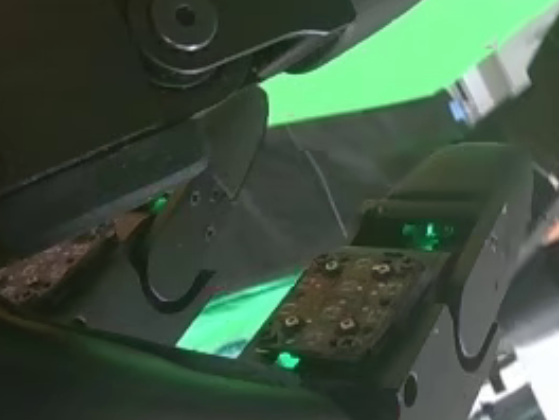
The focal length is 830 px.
(1) So how far away from us is the spot at (462,102) in this picture? Round it. Spell it out.
Solution: one hundred forty-four centimetres
(2) Distance from the spot at (291,179) to the spot at (284,230)? Round it. Spell it out.
Solution: eight centimetres
(3) Who is nearer to the camera, the spot at (507,416) or the spot at (267,251)?
Solution: the spot at (267,251)
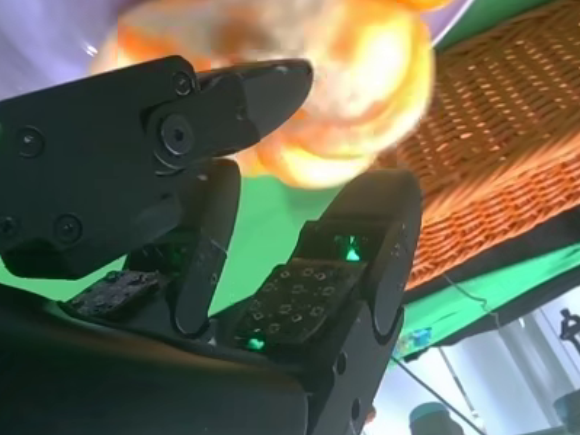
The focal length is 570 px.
(4) So how far away from us is the spot at (406,152) in this picture? Round it. Spell it out.
Solution: twenty-eight centimetres
(5) Distance from the spot at (412,143) to the spot at (455,355)? Round it. Spell it out.
Solution: one hundred eighty-five centimetres
(6) Who is nearer to the camera, the spot at (455,355) or the spot at (412,143)?
Solution: the spot at (412,143)
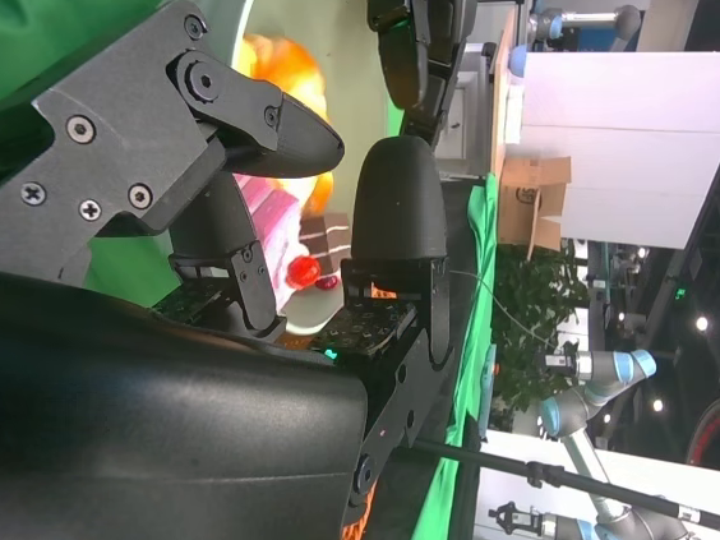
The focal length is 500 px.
(7) So how far away from us is the spot at (667,255) in this picture? Round it. Spell it out.
Solution: five hundred fifty-three centimetres
(8) Distance from the spot at (530,289) to the spot at (536,527)? Round it. Spell it out.
Solution: three hundred eighty-seven centimetres
(9) Who is nearer to the camera, the spot at (530,289) or the spot at (600,375)?
Solution: the spot at (600,375)
